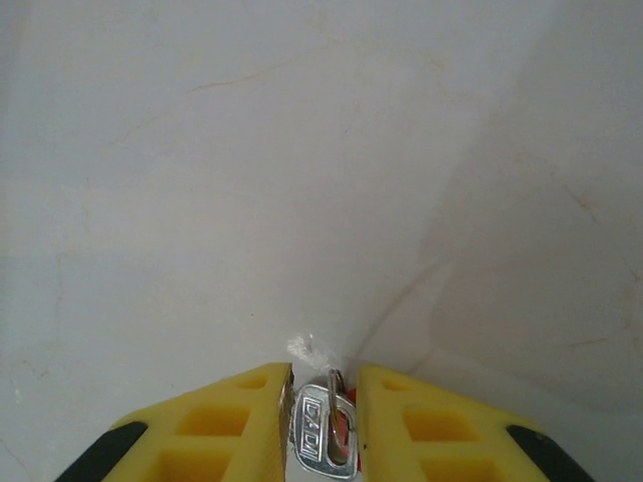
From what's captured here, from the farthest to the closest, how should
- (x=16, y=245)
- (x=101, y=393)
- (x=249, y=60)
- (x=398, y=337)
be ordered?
1. (x=16, y=245)
2. (x=101, y=393)
3. (x=249, y=60)
4. (x=398, y=337)

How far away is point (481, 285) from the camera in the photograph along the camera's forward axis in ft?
0.292

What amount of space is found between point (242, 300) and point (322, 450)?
48mm

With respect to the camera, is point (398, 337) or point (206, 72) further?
point (206, 72)

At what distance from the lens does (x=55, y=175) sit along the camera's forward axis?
6.75 inches

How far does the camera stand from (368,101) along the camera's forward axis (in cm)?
10.2

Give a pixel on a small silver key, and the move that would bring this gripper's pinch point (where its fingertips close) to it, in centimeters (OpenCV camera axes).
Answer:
[313, 435], offset (-0.3, 2.0, 1.5)

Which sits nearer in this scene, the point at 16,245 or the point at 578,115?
the point at 578,115

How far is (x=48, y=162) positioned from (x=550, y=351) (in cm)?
20.1

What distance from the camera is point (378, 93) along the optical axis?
0.100 metres

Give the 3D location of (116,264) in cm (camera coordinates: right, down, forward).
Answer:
(-7.9, 0.9, 15.2)

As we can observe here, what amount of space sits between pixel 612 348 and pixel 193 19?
0.148 metres

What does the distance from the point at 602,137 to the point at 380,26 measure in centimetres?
5.7

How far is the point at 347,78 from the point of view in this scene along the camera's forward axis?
104 millimetres

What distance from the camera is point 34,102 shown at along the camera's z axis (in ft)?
0.586

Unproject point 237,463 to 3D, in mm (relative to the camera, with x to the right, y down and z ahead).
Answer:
(-11, 31, 55)

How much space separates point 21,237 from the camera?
0.186 metres

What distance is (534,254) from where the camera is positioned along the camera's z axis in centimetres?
8.4
